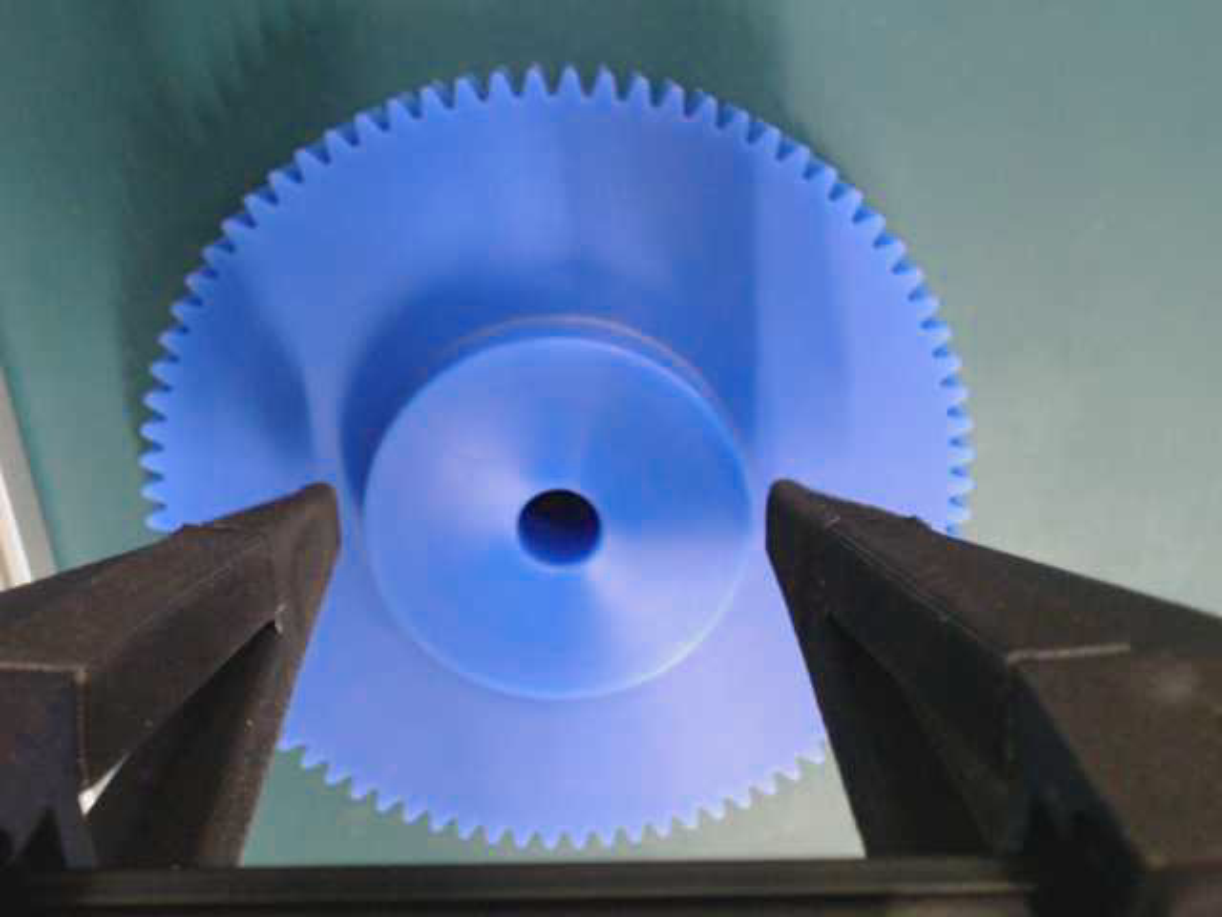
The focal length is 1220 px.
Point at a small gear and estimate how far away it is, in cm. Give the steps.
Location: (556, 497)
Endpoints: (348, 776), (746, 117)
Apparent size = √((746 - 348)² + (776 - 117)²) = 770 px
True size ≈ 12.5 cm
Depth = focal length × true size / apparent size = 1220 × 12.5 / 770 = 19.8 cm
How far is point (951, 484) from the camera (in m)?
0.188
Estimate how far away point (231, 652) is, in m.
0.132
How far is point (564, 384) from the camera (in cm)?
17.3
